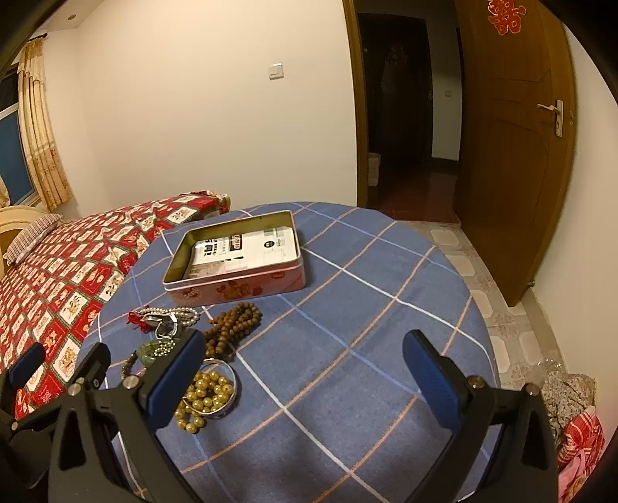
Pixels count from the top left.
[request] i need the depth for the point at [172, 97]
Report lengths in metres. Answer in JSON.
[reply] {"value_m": 1.146}
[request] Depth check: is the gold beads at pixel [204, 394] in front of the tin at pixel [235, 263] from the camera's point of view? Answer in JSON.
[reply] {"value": true}
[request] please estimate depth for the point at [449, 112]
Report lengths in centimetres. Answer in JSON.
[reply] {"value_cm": 207.7}
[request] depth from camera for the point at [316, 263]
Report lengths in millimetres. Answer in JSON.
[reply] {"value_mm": 354}
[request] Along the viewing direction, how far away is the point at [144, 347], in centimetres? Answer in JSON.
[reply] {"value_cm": 22.6}
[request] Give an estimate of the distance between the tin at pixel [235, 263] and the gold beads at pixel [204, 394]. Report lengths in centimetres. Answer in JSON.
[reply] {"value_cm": 22.3}
